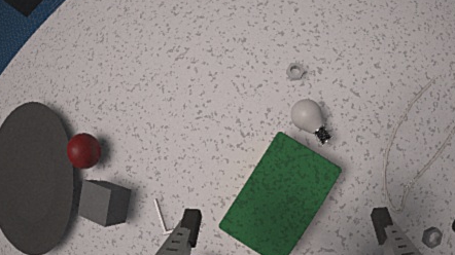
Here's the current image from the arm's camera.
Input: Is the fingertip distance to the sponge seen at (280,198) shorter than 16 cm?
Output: yes
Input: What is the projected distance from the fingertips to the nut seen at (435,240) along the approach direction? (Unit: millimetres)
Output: approximately 39 mm
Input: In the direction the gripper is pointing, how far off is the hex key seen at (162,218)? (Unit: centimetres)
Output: approximately 7 cm
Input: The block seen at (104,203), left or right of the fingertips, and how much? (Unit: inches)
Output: left by 6 in
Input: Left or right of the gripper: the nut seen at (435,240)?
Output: right
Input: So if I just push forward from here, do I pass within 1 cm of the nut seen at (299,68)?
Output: no
